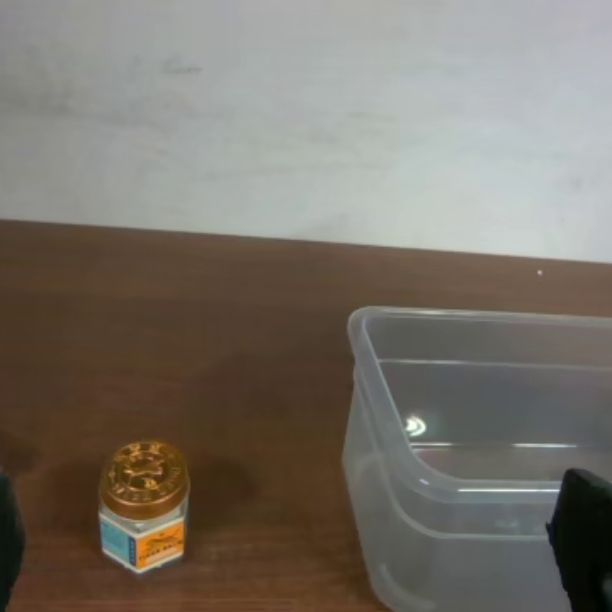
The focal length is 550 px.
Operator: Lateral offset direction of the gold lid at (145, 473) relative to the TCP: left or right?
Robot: left
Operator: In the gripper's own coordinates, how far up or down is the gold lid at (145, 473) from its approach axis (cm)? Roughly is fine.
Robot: down: 10 centimetres
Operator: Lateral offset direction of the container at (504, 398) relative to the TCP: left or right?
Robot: right
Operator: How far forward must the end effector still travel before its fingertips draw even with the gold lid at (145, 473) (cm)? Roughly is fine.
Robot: 12 centimetres
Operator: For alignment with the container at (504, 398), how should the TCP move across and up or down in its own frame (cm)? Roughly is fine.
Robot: right: 13 centimetres, then down: 13 centimetres
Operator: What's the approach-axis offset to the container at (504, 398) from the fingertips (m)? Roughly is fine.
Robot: 0.22 metres
